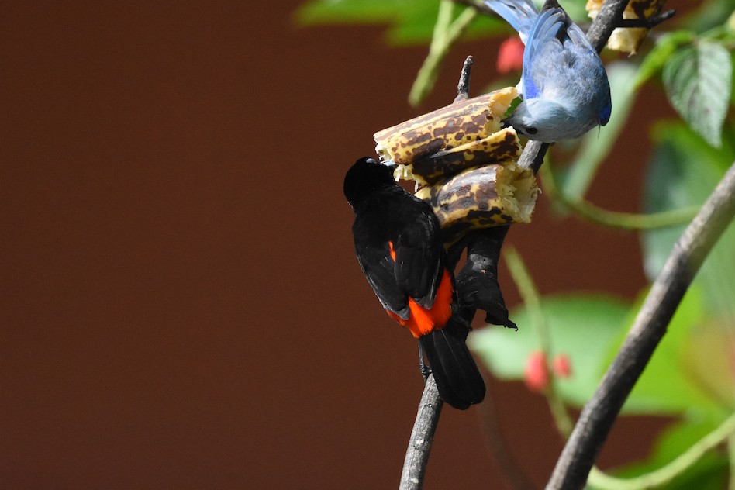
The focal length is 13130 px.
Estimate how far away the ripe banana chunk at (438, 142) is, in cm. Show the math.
Endpoints: (373, 139), (517, 99)
Real size ≈ 8.4 cm
Apparent size = √((517 − 373)² + (139 − 99)²) = 149 px
Depth = focal length × real size / apparent size = 13130 × 8.4 / 149 = 740.2 cm
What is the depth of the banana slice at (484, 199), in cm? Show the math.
Endpoints: (434, 212), (537, 182)
Real size ≈ 6.0 cm
Apparent size = √((537 − 434)² + (212 − 182)²) = 107 px
Depth = focal length × real size / apparent size = 13130 × 6.0 / 107 = 736.3 cm
